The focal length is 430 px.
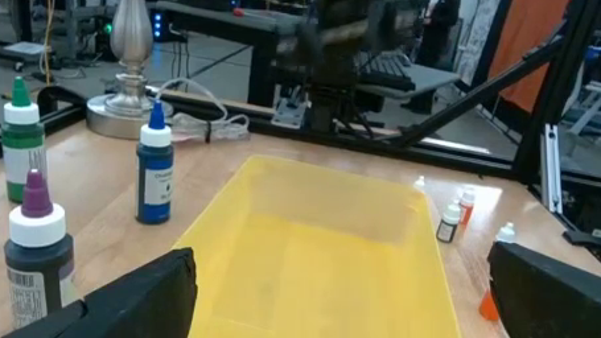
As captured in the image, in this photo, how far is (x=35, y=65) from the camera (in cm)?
362.6

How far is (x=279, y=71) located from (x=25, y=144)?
2.532ft

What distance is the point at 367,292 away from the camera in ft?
1.237

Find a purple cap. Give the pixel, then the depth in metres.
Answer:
(36, 198), 0.227 metres

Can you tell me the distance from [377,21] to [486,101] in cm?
30.5

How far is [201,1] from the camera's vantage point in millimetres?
1267

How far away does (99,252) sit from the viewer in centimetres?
36.4

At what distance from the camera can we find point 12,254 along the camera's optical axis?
0.230 metres

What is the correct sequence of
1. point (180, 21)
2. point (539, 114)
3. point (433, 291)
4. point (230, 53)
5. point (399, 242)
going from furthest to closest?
point (230, 53) > point (180, 21) > point (539, 114) > point (399, 242) > point (433, 291)

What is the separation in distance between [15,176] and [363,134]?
536 mm

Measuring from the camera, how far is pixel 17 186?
0.406m

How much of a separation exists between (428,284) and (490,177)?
0.456 meters

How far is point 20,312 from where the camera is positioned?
0.778 ft

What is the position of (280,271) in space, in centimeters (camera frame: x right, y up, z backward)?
(-1.8, -9.3, -38.5)

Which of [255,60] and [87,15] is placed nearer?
[255,60]

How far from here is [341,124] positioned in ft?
2.475

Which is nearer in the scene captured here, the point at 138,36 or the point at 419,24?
the point at 419,24

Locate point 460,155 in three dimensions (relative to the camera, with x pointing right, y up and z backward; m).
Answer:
(0.287, 0.024, -0.767)
